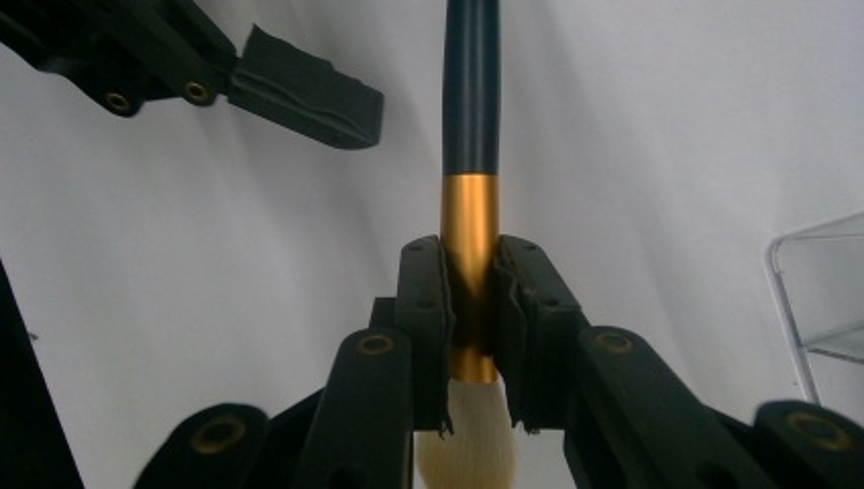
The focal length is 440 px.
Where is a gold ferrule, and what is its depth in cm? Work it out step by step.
Position in the image: (471, 229)
Edge pixels: (470, 174), (470, 382)
Size in the image = 382 - 174 = 208 px
Real size ≈ 4.1 cm
Depth = focal length × real size / size in the image = 440 × 4.1 / 208 = 8.7 cm
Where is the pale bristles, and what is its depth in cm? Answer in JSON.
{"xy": [463, 449], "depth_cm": 8.4}
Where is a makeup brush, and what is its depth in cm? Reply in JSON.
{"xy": [471, 153], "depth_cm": 8.5}
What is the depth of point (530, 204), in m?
0.174
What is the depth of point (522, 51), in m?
0.175
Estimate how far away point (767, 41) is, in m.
0.179
